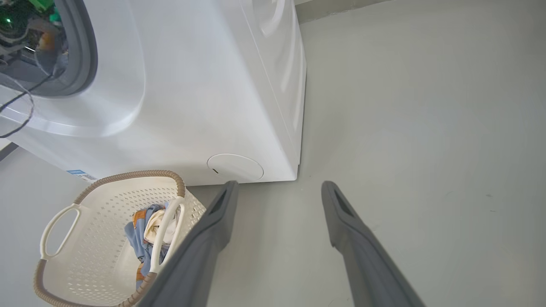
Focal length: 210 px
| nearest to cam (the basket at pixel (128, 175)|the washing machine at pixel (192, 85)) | washing machine |
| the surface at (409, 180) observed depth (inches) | 14.2 |
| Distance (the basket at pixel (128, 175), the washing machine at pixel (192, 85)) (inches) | 11.1 |
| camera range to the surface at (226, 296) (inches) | 13.5 |
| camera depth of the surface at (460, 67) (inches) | 18.5 |
